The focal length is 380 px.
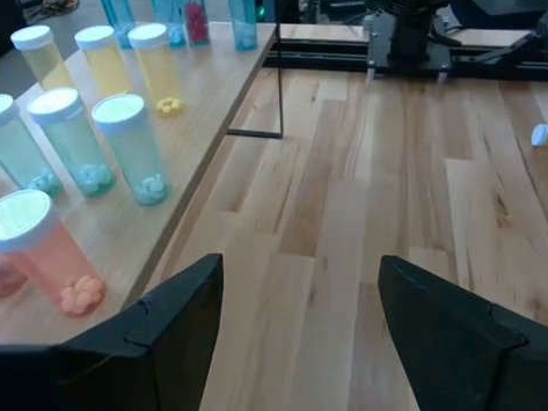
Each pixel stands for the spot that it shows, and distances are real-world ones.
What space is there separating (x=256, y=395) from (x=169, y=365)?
246 mm

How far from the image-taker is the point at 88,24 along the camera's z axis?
9.861ft

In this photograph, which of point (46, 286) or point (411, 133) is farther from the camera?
point (411, 133)

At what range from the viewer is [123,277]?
0.189m

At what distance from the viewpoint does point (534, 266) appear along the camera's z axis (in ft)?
1.111

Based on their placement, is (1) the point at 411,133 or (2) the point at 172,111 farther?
(1) the point at 411,133

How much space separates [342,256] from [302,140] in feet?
0.619

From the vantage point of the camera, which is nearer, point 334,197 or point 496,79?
point 334,197

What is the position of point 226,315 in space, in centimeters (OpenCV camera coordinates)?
(-4.1, 9.6, 32.7)

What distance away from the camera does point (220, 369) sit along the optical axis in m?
0.295

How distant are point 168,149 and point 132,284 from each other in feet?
0.345

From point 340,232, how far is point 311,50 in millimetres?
389

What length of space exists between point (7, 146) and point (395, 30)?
54.2 cm

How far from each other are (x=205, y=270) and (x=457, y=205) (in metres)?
0.370

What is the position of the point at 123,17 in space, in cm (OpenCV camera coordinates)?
(-14.6, -18.2, 36.2)

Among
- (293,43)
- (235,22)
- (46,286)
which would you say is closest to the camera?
(46,286)

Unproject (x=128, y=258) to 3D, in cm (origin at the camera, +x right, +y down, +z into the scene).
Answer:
(-7.7, 2.8, 19.7)

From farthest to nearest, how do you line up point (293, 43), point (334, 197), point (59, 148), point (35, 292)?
point (293, 43), point (334, 197), point (59, 148), point (35, 292)

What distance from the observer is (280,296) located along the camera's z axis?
33.6cm

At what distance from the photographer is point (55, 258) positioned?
15.1cm

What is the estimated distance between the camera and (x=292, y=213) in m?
0.404

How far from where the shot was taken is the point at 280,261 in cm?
36.2

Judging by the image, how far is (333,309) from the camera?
1.063 ft
